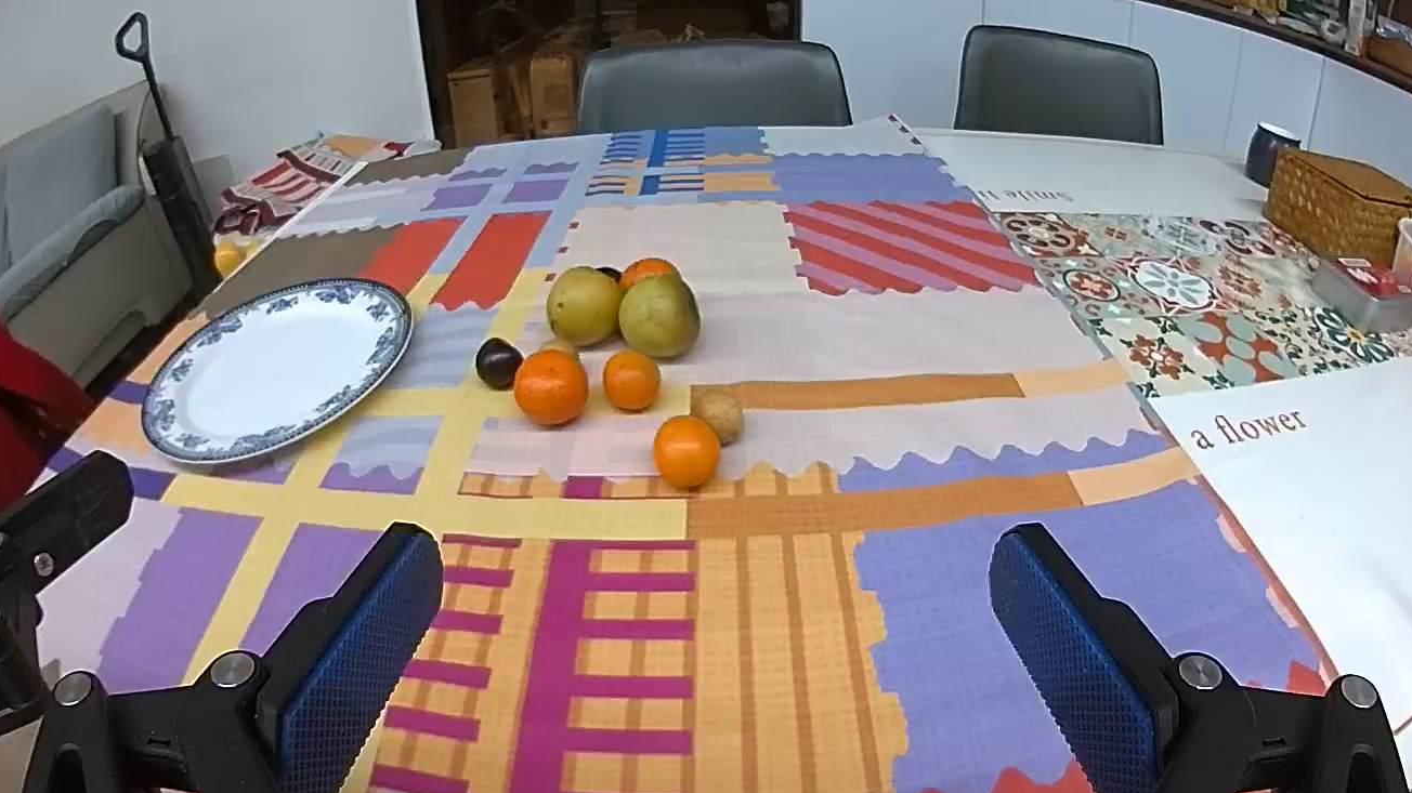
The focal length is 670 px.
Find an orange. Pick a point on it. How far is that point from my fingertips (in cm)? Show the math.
Where the fingertips would meet: at (722, 514), depth: about 12.9 cm
Orange: at (552, 387), depth: about 33.8 cm
Ahead = object depth - fingertip depth = 33.8 - 12.9 = 20.9 cm
Right of the fingertips: about -8.6 cm
Down from the fingertips: about -0.7 cm
Distance = sqrt(ahead^2 + right^2 + down^2) = sqrt(20.9^2 + (-8.6)^2 + (-0.7)^2) = 22.6 cm
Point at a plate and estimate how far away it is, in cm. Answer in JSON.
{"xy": [275, 368], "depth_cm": 39.6}
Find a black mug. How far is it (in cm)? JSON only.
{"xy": [1268, 139], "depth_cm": 69.7}
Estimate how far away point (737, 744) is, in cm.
20.3
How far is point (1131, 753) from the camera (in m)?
0.056
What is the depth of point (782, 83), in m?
0.872
